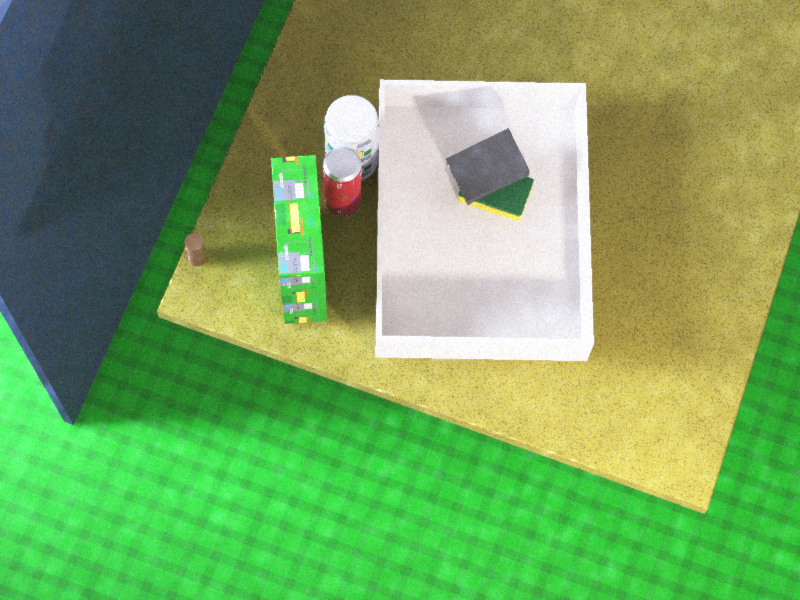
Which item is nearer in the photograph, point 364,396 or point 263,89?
point 263,89

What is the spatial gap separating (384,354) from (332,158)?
0.285m

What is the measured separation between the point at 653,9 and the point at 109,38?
85.5cm

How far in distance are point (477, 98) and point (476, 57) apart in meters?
0.092

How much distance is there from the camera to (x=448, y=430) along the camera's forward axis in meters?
3.379

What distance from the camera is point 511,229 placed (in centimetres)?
252.6

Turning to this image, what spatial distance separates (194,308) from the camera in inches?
97.49

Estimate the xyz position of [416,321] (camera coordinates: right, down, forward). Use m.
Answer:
(0.024, 0.031, 2.475)

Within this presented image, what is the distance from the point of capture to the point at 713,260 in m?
2.521

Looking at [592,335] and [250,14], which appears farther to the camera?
[250,14]

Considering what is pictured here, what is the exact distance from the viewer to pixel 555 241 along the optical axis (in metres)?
2.522

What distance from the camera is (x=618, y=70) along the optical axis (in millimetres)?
2622

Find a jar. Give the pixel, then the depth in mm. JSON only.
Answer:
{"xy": [354, 130], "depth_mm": 2421}

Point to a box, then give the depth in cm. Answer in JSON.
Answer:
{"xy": [488, 166], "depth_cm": 247.1}

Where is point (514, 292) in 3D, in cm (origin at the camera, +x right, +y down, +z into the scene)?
(16.5, -1.1, 249.3)

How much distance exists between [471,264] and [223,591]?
1.059 metres

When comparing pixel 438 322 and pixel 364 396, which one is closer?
pixel 438 322

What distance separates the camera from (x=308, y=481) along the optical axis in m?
3.338

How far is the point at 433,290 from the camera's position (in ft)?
8.174
